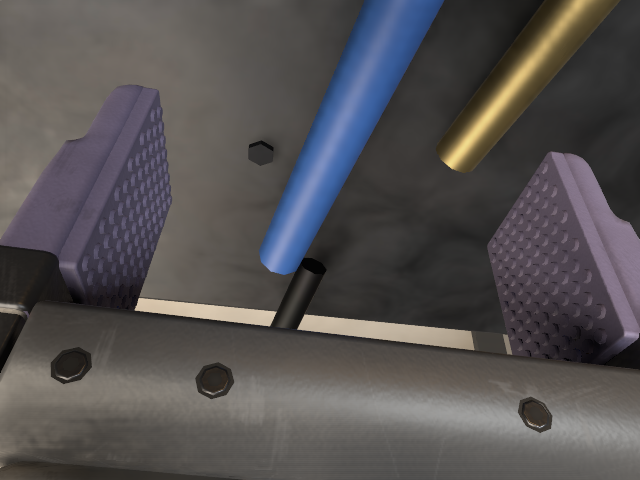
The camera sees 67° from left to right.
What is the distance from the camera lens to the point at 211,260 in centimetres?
36.1

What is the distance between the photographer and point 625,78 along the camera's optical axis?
0.236 m

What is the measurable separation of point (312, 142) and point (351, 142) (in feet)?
0.071

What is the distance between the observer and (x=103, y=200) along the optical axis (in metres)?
0.087

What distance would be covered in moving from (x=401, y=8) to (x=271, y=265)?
17.9 centimetres

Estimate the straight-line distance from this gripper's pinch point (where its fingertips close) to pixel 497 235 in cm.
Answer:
4.8

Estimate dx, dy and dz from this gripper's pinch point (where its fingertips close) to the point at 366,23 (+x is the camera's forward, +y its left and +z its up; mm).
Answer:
(67, -12, 71)

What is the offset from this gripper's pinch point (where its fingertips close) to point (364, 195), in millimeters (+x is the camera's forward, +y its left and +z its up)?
(173, -21, 11)

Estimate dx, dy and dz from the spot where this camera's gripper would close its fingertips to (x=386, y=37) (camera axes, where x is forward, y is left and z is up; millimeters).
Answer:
(65, -20, 65)

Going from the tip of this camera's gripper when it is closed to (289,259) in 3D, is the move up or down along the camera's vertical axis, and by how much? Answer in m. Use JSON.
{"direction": "down", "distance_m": 0.029}

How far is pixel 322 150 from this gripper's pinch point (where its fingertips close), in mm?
116

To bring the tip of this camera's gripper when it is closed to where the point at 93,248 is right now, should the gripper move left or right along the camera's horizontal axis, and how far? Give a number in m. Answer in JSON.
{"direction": "left", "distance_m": 0.046}

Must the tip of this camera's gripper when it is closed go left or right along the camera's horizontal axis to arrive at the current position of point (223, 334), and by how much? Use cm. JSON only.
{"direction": "left", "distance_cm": 2.0}

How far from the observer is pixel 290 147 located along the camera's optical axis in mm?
277

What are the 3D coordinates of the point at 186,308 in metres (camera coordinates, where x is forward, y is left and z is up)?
(2.023, 0.557, -0.286)

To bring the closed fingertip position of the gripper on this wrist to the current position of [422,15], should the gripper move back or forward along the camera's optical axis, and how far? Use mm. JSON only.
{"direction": "forward", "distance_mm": 59}

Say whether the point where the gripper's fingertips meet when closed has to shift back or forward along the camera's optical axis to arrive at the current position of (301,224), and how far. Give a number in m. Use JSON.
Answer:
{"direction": "forward", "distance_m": 0.153}

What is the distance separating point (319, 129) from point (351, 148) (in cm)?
1.8

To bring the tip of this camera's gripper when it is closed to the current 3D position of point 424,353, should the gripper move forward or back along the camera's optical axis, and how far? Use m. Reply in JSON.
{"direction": "back", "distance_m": 0.061}

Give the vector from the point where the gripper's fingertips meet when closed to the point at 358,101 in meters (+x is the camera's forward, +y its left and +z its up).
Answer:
(0.088, -0.010, 0.046)
